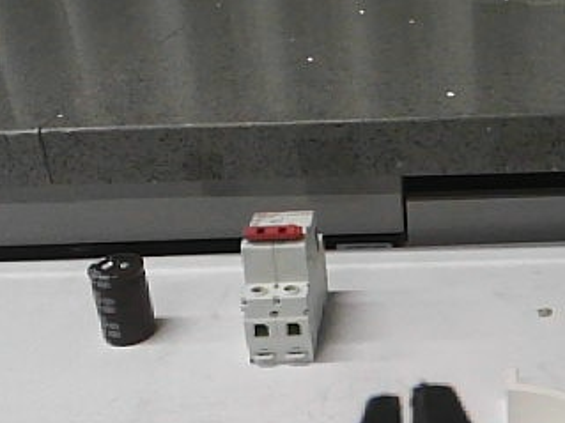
how long the cylinder at pixel x=119, y=284 in real life
Roughly is fine.

5 cm

Estimate the camera's range to the cylinder at pixel x=119, y=284. Roughly is fine.

49 cm

